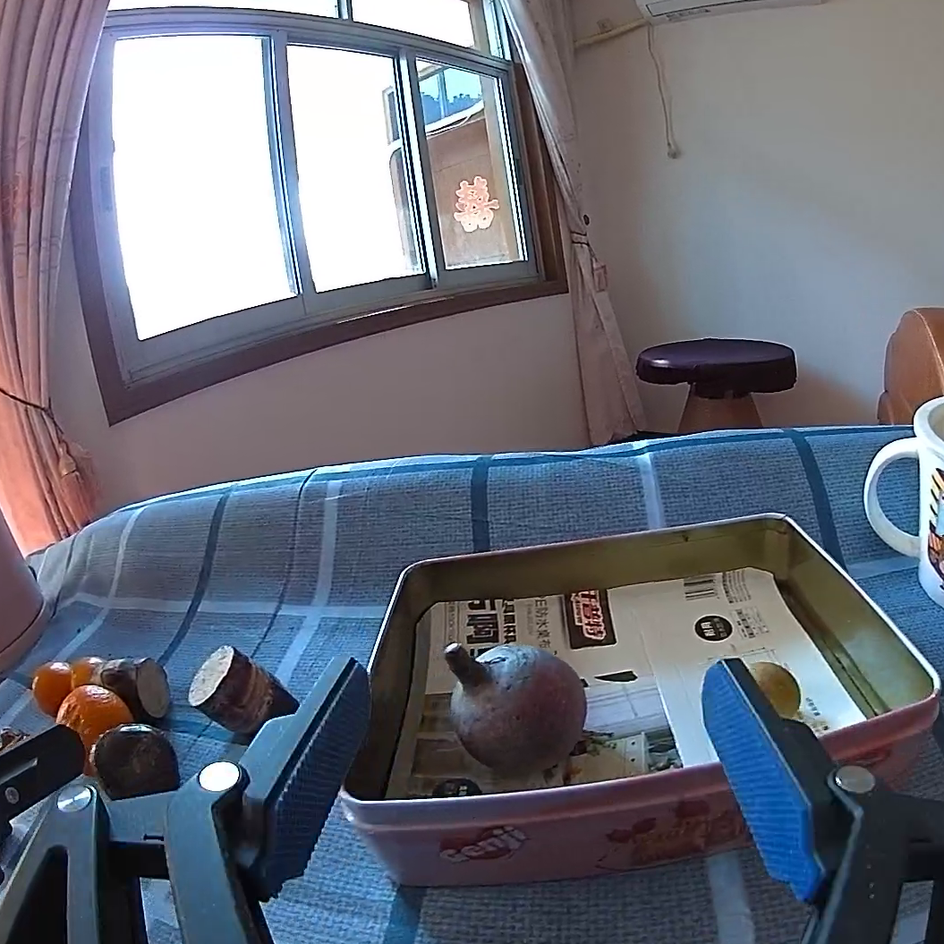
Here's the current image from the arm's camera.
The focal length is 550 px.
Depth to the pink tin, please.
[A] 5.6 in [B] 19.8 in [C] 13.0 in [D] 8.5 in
A
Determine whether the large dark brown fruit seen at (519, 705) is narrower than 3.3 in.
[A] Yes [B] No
A
